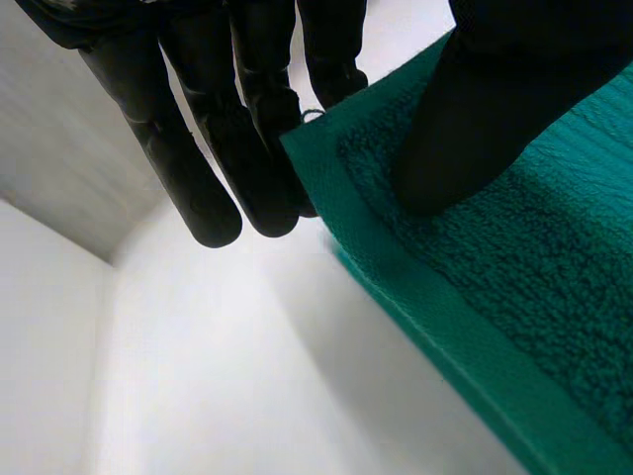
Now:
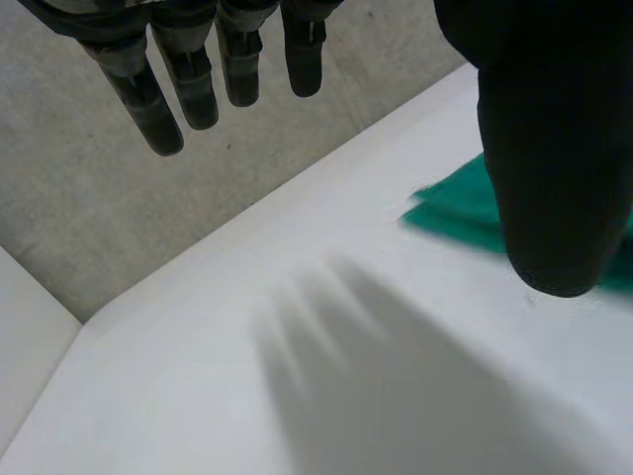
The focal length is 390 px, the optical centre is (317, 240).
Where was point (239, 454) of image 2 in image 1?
[359, 358]
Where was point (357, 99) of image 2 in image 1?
out of view
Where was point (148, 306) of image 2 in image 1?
[185, 240]
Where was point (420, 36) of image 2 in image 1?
out of view
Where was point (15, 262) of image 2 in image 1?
[33, 219]
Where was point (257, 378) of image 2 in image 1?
[347, 292]
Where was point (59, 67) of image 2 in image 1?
out of view
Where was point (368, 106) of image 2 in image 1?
out of view
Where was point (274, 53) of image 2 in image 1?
out of view
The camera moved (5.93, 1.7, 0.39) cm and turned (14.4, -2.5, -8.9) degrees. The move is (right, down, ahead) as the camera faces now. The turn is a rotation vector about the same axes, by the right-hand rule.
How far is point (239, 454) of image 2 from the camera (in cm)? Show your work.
Same point in image 1: (359, 358)
Lens distortion: small
Without the rotation = (359, 358) rotated by (-14.4, 2.5, 8.9) degrees = (353, 485)
Parallax in x = 353 − 239 = 114 px
Pixels from centre = 353 − 317 = 36 px
Depth = (focal length × move right − pixels from centre × move ahead) / parallax = (390 × 5.93 − 36 × 0.39) / 114 = (2312.7 − 14.04) / 114 = 2298.66 / 114 = 20.2 cm
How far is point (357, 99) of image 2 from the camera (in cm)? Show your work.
Same point in image 1: out of view, so can't triangulate
Estimated depth ≈ 65.7 cm
